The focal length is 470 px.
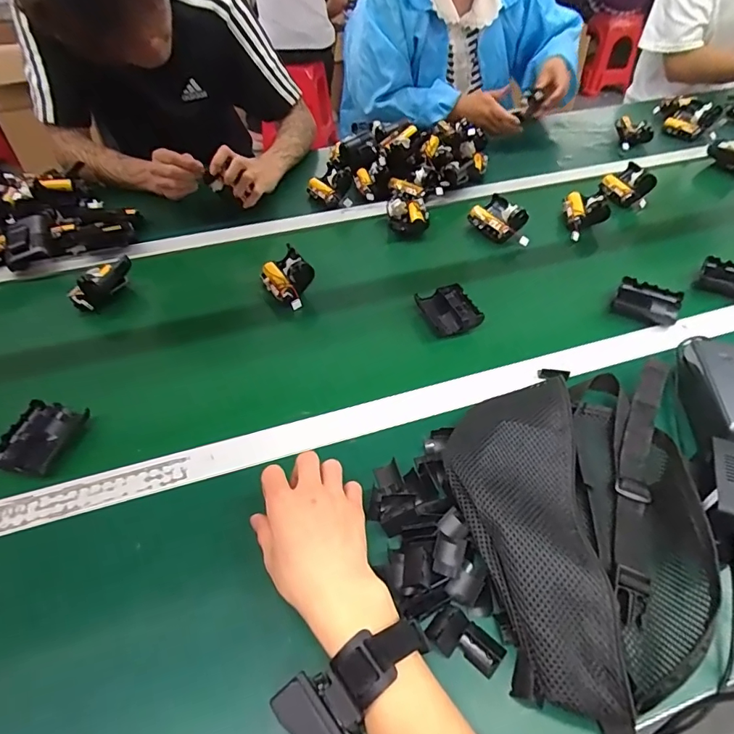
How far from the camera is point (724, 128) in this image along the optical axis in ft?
3.526

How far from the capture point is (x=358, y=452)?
48.7cm

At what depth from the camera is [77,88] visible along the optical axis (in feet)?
3.212

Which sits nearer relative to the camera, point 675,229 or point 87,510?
point 87,510

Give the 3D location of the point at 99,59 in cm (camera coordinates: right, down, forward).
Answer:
(-41.8, -48.1, 74.0)

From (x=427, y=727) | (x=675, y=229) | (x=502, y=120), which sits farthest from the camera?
(x=502, y=120)

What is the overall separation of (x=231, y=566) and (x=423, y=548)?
0.557 ft

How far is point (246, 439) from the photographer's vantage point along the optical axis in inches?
19.70

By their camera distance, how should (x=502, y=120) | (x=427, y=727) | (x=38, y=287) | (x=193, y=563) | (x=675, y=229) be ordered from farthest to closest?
(x=502, y=120), (x=675, y=229), (x=38, y=287), (x=193, y=563), (x=427, y=727)

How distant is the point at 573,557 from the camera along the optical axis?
358mm

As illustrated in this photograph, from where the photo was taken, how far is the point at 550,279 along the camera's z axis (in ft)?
2.411

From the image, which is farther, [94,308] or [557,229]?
[557,229]

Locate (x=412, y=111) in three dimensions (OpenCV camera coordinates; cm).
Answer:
(9.7, -54.5, 100.9)

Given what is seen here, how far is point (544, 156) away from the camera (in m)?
0.981

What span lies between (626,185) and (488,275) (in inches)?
13.05

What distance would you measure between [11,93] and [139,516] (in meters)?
2.608

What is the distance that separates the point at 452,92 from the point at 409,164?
28.7 cm

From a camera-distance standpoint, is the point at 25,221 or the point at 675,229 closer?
the point at 25,221

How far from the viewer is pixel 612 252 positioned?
0.776 meters

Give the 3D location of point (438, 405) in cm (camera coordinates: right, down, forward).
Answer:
(8.0, 4.3, 52.7)

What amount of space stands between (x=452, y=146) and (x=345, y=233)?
0.293 metres

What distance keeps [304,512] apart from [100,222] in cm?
64.3

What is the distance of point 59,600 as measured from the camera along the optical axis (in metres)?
0.392
